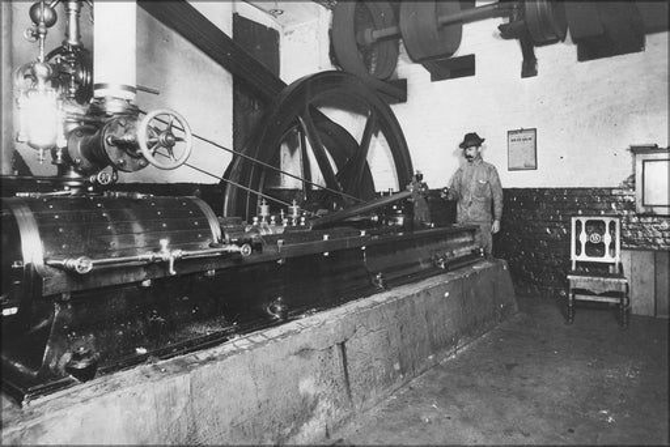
Query: depth from camera for the valve handwheel at (164, 139)
A) 2.70 metres
B) 1.79 metres
C) 6.17 metres
D) 4.08 metres
Result: D)
Query: Where along the depth axis is the spot at pixel (288, 282), counting from the camera?
A) 5.25 metres
B) 7.98 metres
C) 12.13 metres
D) 18.44 metres
Result: A)
Query: Estimate depth: the spot at pixel (333, 384).
A) 2.99 metres
B) 5.05 metres
C) 8.53 metres
D) 1.77 metres
Result: B)
